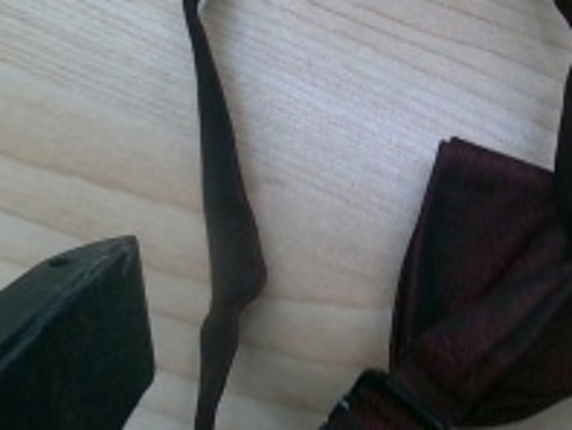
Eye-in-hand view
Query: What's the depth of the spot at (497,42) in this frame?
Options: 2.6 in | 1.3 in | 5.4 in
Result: 5.4 in
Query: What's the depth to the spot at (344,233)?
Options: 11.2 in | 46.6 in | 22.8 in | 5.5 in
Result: 5.5 in
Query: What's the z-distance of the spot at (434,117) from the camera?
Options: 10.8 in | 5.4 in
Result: 5.4 in
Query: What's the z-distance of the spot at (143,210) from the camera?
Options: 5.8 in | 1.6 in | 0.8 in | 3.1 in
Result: 5.8 in
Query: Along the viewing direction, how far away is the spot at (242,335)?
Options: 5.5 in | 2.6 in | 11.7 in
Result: 5.5 in
